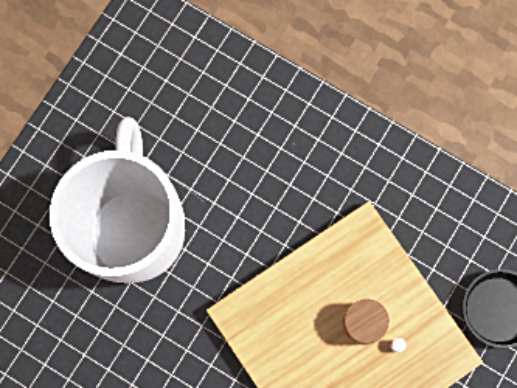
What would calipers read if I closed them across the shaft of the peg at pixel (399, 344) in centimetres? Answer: Around 0.9 centimeters.
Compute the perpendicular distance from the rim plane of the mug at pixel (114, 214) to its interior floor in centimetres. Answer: Around 7.7 centimeters.
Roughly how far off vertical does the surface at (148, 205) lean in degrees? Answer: Around 89 degrees.
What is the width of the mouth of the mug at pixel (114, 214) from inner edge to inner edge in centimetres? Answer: Around 7.3 centimeters.
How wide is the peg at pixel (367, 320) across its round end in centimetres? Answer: Around 3.0 centimeters.
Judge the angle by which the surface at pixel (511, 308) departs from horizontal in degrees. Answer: Around 0 degrees.
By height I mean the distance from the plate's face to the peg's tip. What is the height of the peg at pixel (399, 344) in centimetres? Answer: Around 1.4 centimeters.
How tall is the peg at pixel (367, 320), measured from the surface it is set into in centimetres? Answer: Around 2.9 centimeters.
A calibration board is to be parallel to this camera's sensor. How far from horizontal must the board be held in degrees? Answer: Around 13 degrees.
